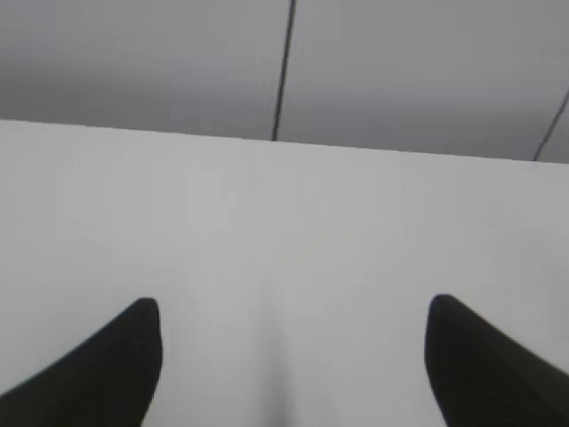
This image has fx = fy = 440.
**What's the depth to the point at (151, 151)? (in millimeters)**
426 mm

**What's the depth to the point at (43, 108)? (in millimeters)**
509 mm

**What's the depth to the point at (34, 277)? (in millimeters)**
283 mm

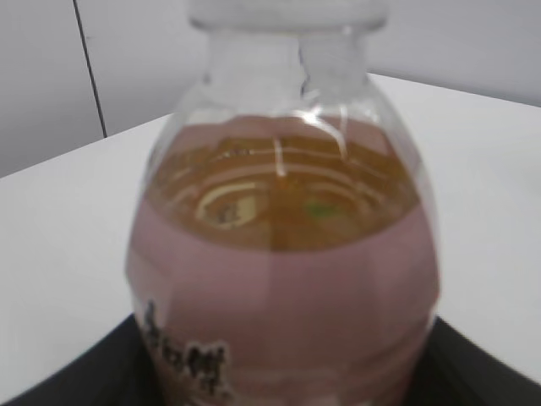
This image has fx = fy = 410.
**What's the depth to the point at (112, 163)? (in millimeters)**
442 mm

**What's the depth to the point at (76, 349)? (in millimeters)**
248 mm

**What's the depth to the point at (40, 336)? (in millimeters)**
256 mm

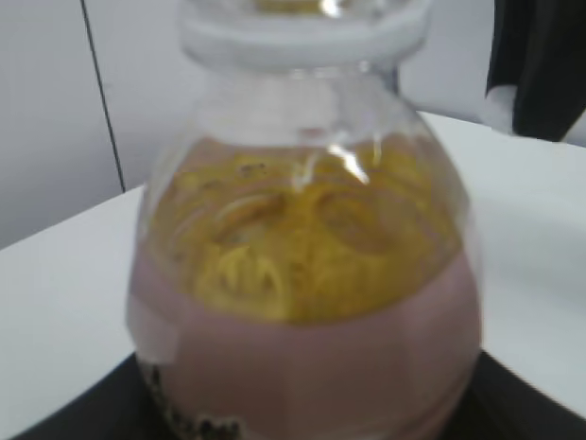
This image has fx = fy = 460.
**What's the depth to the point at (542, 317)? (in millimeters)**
355 mm

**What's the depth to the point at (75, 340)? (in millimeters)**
342 mm

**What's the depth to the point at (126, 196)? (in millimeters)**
514 mm

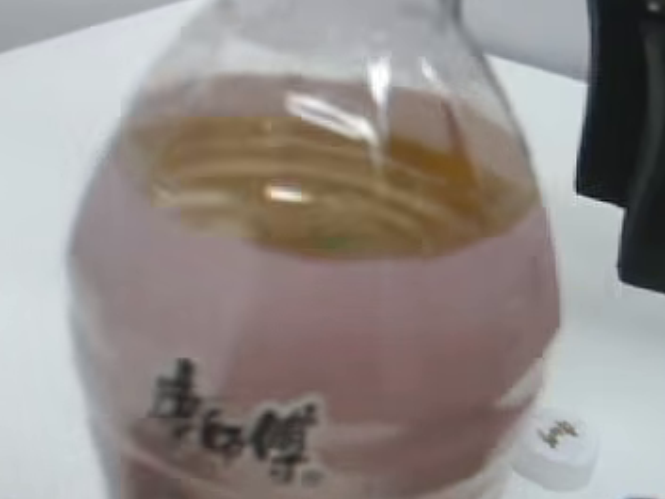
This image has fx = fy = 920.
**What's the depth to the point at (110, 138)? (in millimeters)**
507 mm

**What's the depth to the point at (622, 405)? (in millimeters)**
370 mm

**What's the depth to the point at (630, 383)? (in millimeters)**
382 mm

